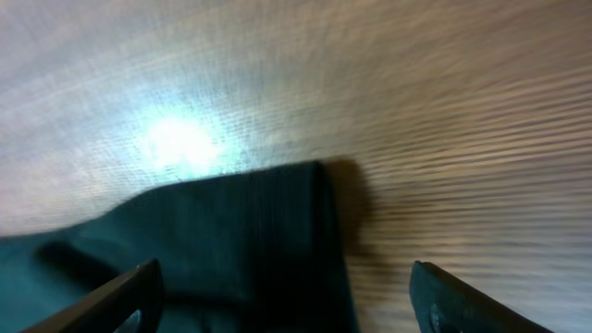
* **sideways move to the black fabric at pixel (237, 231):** left by 3 cm
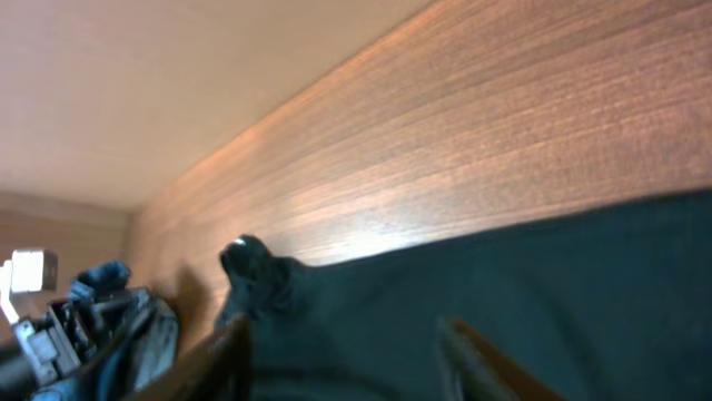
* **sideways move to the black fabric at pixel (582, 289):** right by 13 cm
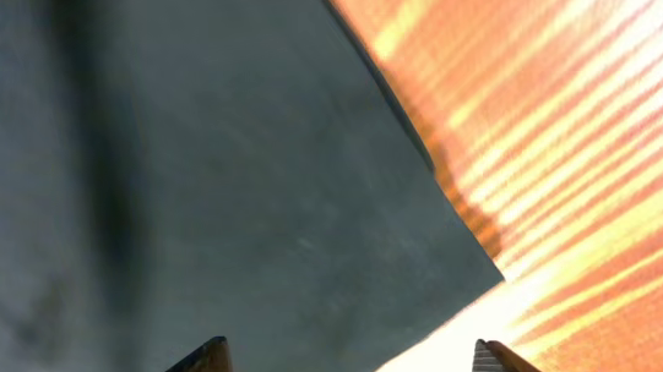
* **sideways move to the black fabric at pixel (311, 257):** left by 2 cm
